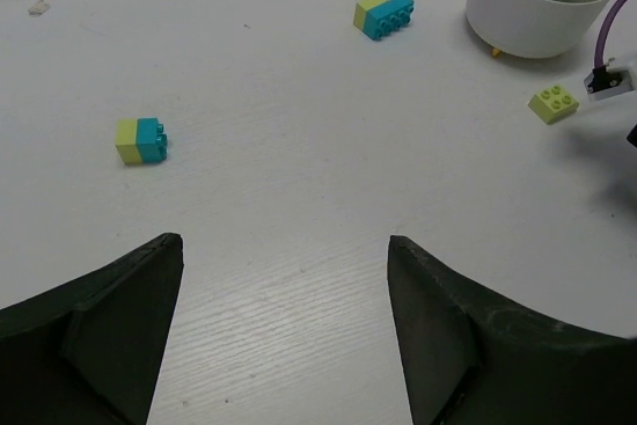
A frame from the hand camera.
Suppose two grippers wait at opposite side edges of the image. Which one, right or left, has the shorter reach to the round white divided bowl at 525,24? right
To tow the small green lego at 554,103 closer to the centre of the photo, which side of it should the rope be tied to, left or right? left
